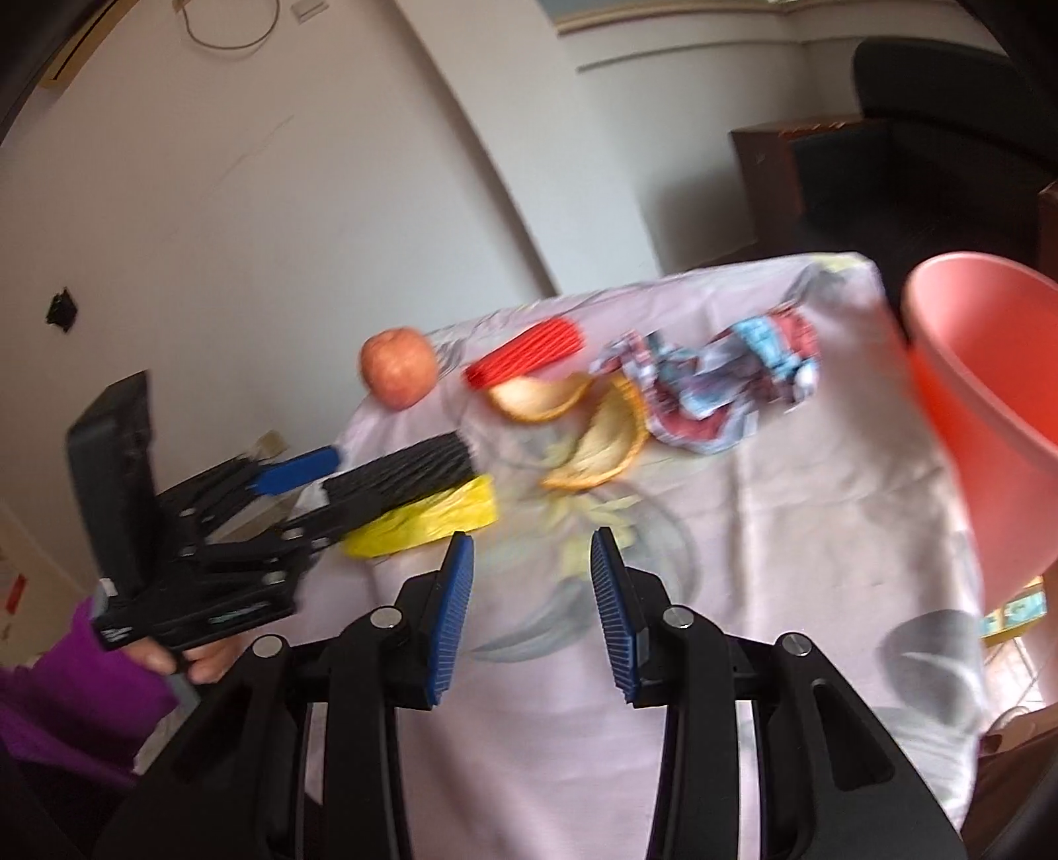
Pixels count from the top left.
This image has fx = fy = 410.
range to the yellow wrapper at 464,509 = 233 millimetres
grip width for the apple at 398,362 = 74 millimetres
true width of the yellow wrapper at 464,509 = 25 millimetres
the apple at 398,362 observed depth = 365 millimetres
